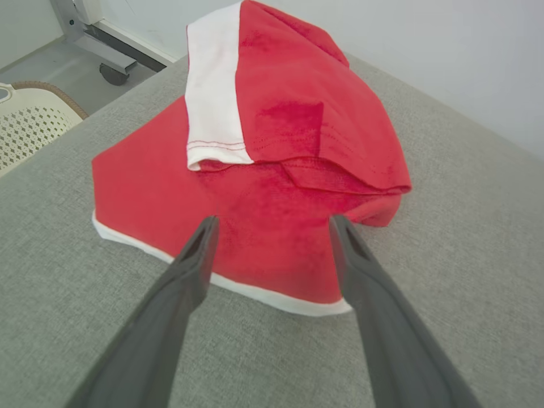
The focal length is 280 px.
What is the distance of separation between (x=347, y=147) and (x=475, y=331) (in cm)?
14.0

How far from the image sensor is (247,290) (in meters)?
0.135

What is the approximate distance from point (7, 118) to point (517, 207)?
2.508 ft

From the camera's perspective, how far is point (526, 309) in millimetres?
174

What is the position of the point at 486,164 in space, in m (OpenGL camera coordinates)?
(0.204, 0.038, -0.254)

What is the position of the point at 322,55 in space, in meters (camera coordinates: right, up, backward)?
(0.040, 0.116, -0.214)

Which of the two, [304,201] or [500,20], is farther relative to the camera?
[500,20]

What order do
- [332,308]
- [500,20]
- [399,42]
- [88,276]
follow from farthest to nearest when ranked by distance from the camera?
[399,42], [500,20], [88,276], [332,308]

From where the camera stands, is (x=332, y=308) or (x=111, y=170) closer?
(x=332, y=308)

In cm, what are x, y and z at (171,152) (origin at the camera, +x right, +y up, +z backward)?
(-6.1, 3.1, -16.6)

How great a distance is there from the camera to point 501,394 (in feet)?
0.473

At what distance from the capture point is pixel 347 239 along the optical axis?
0.298ft

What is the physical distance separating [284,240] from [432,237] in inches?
4.67

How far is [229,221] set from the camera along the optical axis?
0.148 metres

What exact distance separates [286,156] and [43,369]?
17.3 cm

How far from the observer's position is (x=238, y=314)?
15.0 centimetres

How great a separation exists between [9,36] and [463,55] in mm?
856

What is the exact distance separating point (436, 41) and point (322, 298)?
0.427m

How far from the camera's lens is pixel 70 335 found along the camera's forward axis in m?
0.137

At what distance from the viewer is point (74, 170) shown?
0.629ft

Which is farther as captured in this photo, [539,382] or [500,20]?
[500,20]

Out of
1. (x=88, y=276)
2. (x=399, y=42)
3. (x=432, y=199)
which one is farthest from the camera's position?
(x=399, y=42)

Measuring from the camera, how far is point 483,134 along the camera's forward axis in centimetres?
29.0
